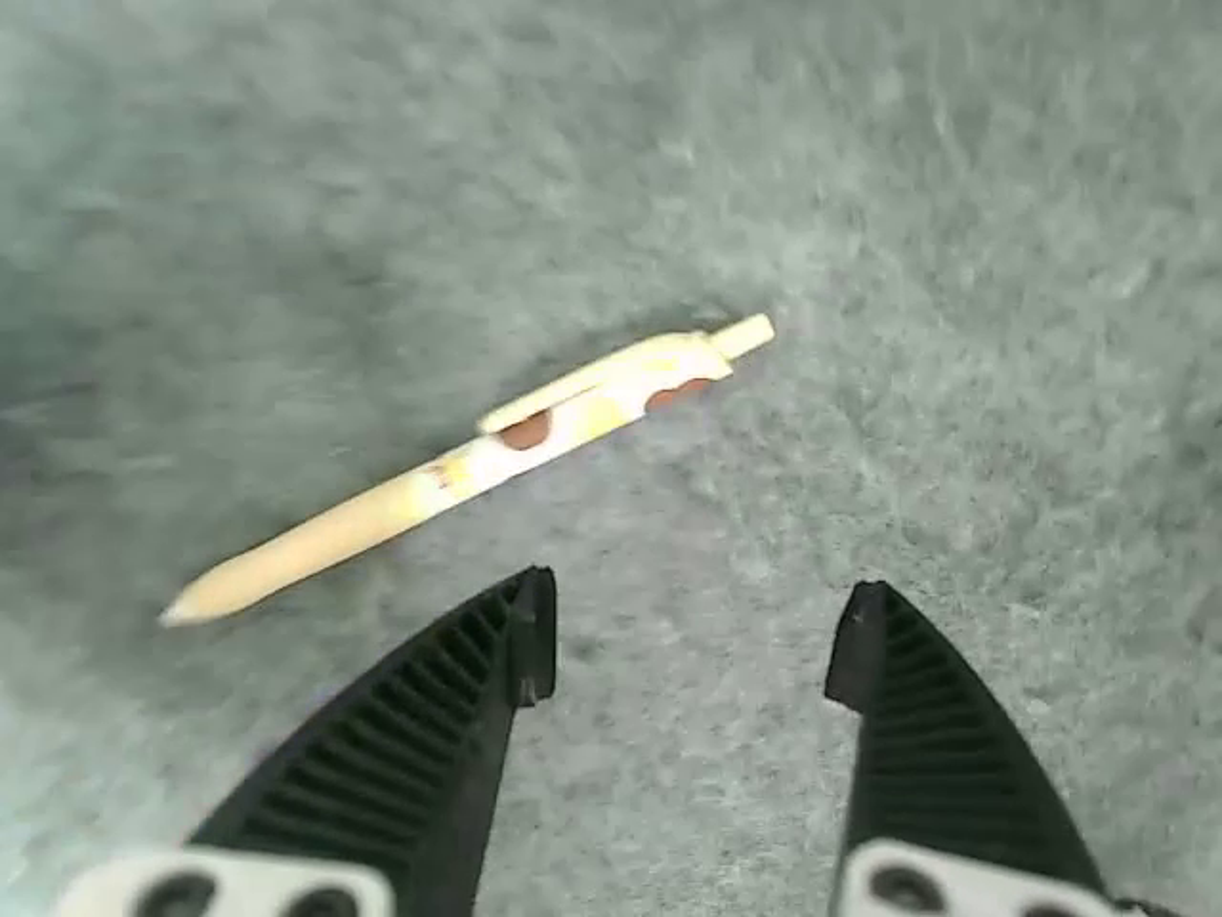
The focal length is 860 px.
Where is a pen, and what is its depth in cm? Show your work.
Pixel: (480, 461)
Opposite edges: (166, 608), (766, 317)
Size in pixels = sqrt((766 - 166)^2 + (608 - 317)^2) = 667 px
Physical size ≈ 15.2 cm
Depth = focal length * physical size / size in pixels = 860 * 15.2 / 667 = 19.6 cm
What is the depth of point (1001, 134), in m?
0.162
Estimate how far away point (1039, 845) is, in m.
0.080
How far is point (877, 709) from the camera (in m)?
0.100
